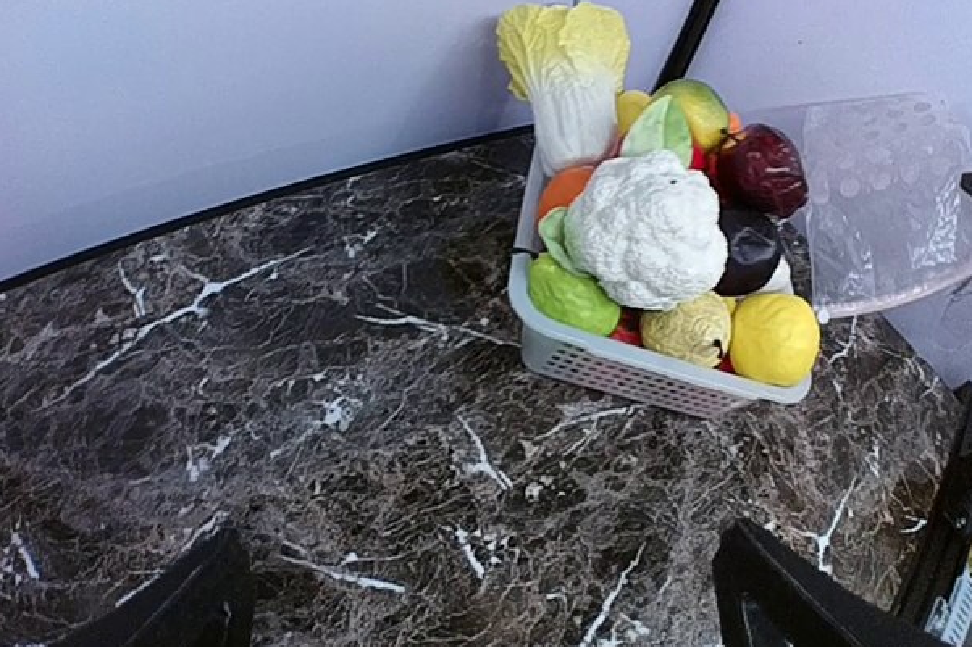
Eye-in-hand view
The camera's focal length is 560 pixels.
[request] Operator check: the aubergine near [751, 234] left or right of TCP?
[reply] Right
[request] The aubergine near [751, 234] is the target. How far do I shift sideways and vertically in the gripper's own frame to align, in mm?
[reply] 209 mm right / 46 mm down
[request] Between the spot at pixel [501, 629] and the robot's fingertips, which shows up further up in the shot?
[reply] The robot's fingertips
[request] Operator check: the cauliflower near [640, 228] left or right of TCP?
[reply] Right
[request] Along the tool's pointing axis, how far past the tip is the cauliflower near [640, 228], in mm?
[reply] 253 mm
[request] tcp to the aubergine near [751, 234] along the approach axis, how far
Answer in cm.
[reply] 30.6 cm
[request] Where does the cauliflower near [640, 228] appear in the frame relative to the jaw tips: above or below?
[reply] Above
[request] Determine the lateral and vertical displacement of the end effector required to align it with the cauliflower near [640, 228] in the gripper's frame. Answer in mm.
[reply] 99 mm right / 25 mm down
